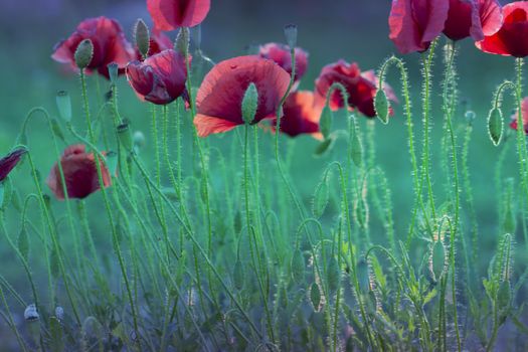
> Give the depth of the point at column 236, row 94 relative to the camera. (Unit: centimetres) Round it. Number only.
71
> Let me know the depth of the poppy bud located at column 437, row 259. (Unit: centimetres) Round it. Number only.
70
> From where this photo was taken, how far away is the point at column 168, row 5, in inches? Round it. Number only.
28
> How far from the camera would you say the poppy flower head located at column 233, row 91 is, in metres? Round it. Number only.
0.70
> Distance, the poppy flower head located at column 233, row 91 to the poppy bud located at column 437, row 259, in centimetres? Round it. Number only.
15
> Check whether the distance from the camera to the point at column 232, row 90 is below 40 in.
yes
